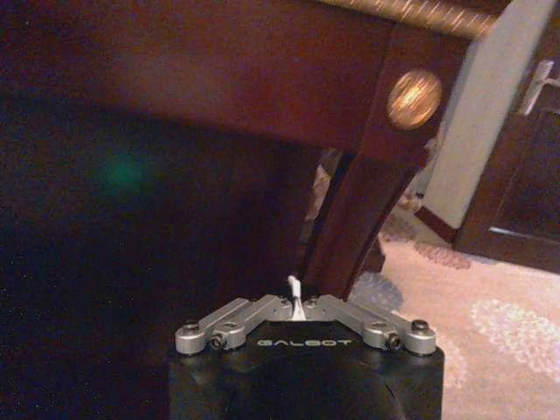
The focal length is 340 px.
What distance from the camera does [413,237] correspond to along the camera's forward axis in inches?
77.42

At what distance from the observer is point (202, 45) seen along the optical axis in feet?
0.846

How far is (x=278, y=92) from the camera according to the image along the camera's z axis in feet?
0.910

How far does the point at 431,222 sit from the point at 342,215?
200.1 cm

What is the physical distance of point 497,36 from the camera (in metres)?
1.903

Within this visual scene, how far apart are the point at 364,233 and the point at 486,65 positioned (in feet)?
7.001

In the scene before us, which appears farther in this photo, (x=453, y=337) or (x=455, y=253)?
(x=455, y=253)

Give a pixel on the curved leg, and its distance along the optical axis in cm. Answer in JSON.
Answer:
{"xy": [364, 202], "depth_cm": 36.3}

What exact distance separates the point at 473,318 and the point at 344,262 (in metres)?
1.165

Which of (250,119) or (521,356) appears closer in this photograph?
(250,119)

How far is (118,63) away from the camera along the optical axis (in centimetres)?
26.0

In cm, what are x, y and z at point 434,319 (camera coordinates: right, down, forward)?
(57.7, 39.3, 124.2)

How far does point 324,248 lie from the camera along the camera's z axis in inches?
15.83

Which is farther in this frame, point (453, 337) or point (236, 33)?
point (453, 337)

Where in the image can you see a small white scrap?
(296, 297)

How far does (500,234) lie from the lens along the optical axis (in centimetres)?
183.9

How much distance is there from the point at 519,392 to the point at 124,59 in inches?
50.16

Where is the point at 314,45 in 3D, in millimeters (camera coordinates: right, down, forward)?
(30, -130, 264)

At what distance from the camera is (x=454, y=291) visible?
4.804ft
